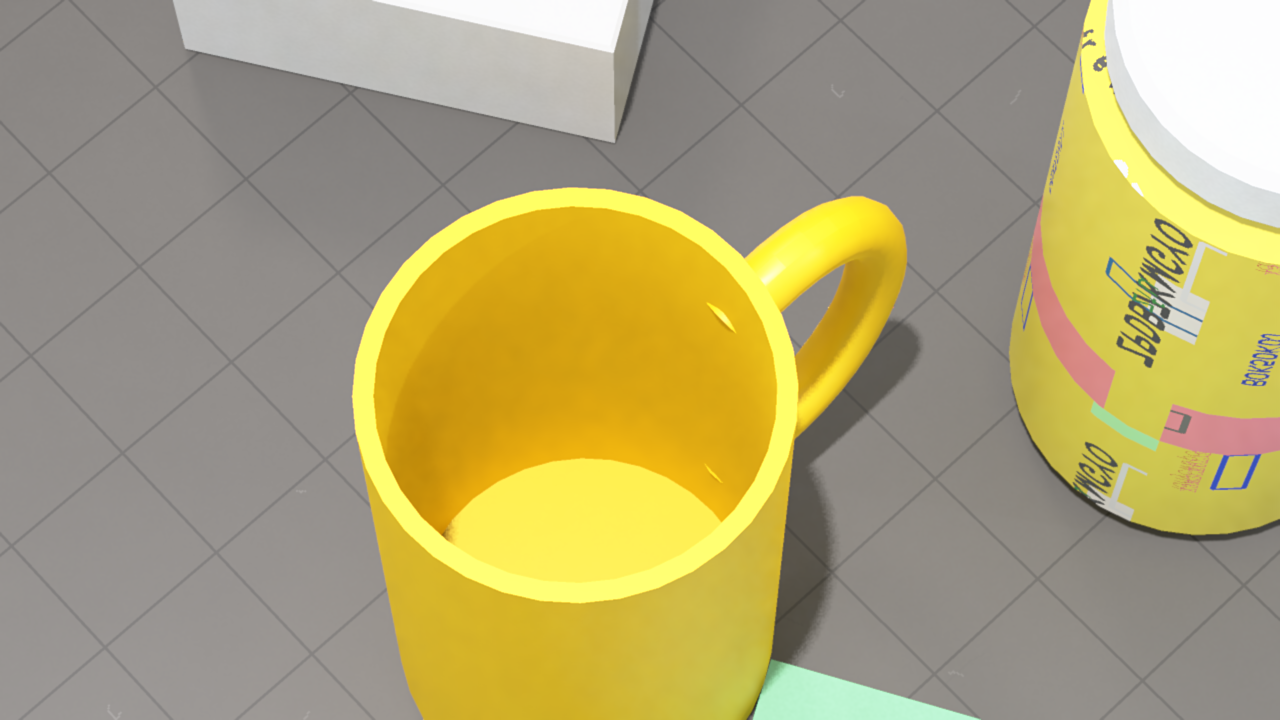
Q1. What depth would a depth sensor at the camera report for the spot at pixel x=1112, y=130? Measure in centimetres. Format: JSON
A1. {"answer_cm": 55.6}

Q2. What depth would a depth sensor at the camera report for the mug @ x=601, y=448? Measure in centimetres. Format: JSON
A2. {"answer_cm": 66.2}

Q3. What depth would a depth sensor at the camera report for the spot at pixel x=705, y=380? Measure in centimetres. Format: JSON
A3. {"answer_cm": 61.0}

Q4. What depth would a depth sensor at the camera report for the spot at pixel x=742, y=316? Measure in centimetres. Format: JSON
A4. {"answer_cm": 57.0}

